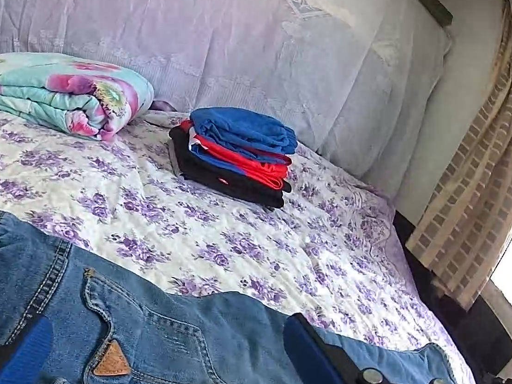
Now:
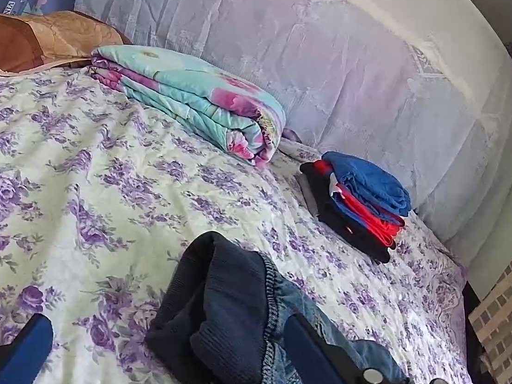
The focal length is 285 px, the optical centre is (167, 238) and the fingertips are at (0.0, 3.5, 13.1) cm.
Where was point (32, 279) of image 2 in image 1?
out of view
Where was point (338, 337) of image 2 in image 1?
[153, 293]
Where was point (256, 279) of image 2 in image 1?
out of view
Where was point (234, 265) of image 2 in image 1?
out of view
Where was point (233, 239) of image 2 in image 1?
[28, 210]
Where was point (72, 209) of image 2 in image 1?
out of view
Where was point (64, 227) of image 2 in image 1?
out of view
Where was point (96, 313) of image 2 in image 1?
out of view
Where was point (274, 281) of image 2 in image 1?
out of view
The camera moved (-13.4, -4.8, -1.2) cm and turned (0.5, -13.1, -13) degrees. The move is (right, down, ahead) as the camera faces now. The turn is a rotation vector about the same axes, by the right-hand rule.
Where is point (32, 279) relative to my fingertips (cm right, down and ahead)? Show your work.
In image 1: out of view, so can't triangulate
Depth ≈ 13.6 cm
Right of the camera ≈ -7.0 cm
Down from the camera ≈ 2.1 cm
Offset = (right, down, depth) - fingertips = (-7.0, 2.1, 13.6) - (0.0, 3.5, 13.1) = (-7.0, -1.4, 0.5) cm
Would closing now pinch that exact spot? no
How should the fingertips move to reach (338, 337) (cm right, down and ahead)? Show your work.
In image 1: (153, 293)
Lens distortion: too large to triangulate
Depth ≈ 21.7 cm
Right of the camera ≈ 15.8 cm
Down from the camera ≈ 9.2 cm
Offset = (right, down, depth) - fingertips = (15.8, 9.2, 21.7) - (0.0, 3.5, 13.1) = (15.8, 5.7, 8.6) cm
Would closing now pinch that exact spot? no
